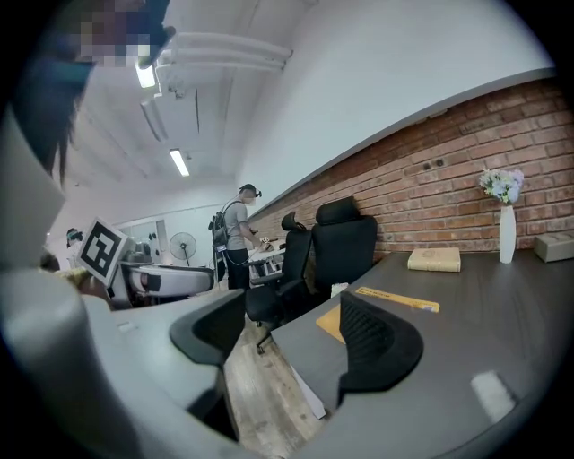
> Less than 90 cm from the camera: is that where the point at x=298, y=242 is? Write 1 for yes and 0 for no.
0
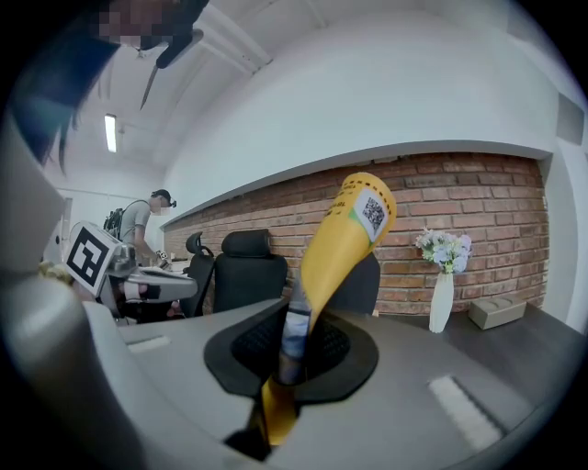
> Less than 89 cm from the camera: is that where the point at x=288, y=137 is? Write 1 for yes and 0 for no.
1
